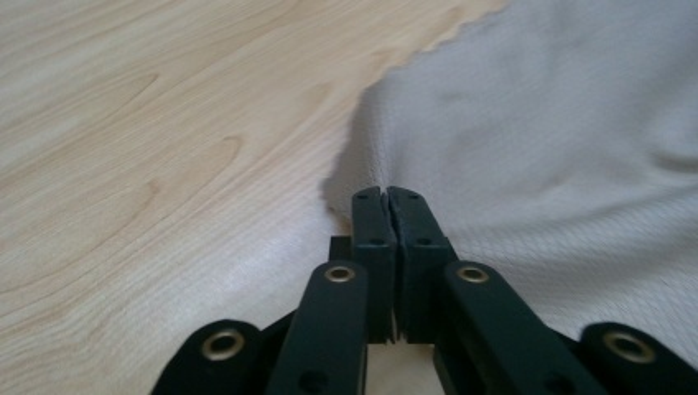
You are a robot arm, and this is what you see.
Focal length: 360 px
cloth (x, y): (534, 148)
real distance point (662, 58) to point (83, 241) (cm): 27.5
